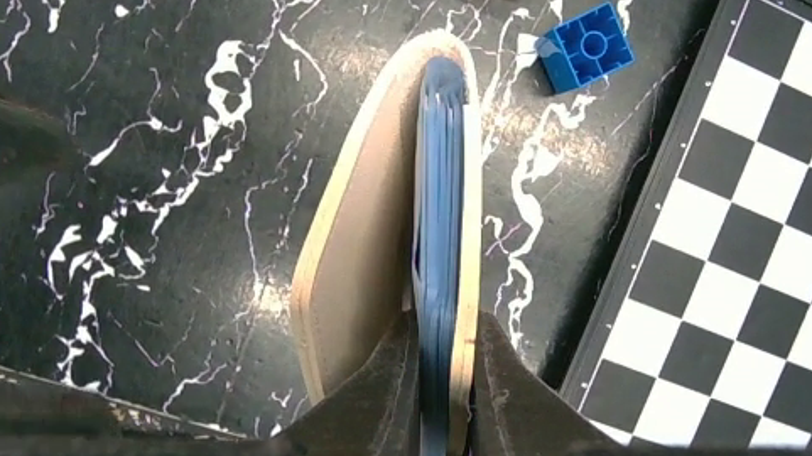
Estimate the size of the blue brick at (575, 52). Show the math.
Physical size ≈ 4.2 cm
Edge pixels: (545, 67), (622, 31)
Size in pixels = sqrt((622 - 545)^2 + (67 - 31)^2) = 85 px
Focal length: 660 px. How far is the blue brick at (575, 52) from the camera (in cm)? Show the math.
Distance from the camera = focal length * physical size / size in pixels = 660 * 4.2 / 85 = 32.6 cm
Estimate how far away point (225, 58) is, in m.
0.342
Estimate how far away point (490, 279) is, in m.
0.375
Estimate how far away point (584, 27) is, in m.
0.337
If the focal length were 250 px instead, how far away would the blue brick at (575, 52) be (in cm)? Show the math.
Distance from the camera = focal length * physical size / size in pixels = 250 * 4.2 / 85 = 12.4 cm
